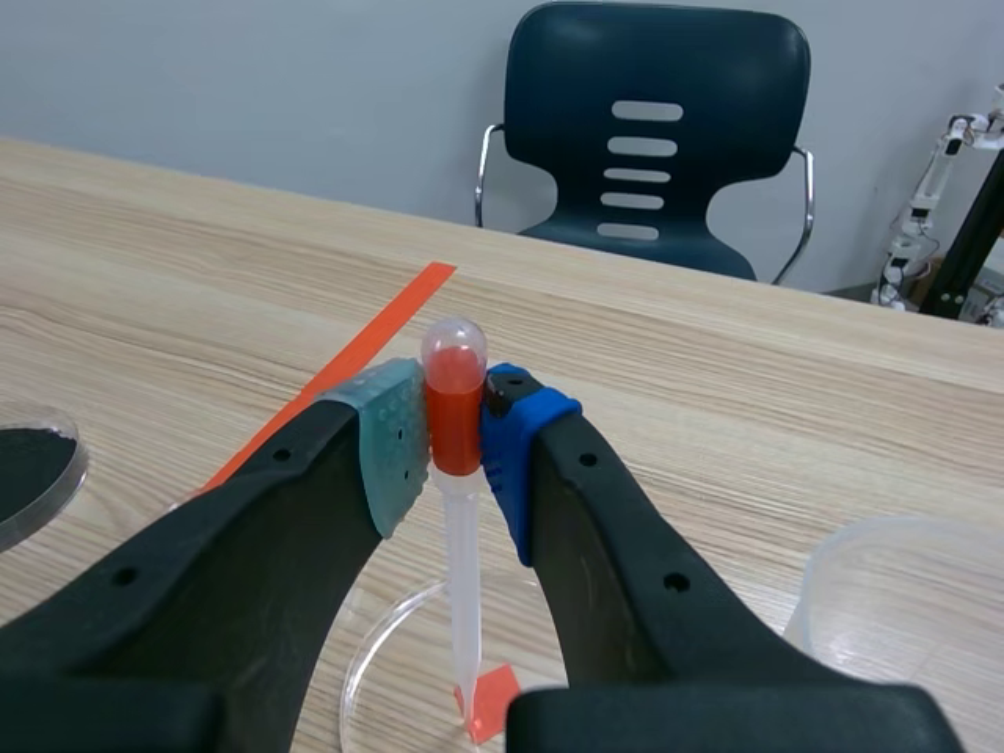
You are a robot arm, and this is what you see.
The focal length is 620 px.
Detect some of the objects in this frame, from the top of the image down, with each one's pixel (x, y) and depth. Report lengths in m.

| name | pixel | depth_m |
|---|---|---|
| dark blue chair | [639, 115] | 0.966 |
| orange paper strip | [363, 349] | 0.353 |
| small orange paper piece | [494, 689] | 0.206 |
| clear petri dish | [397, 691] | 0.205 |

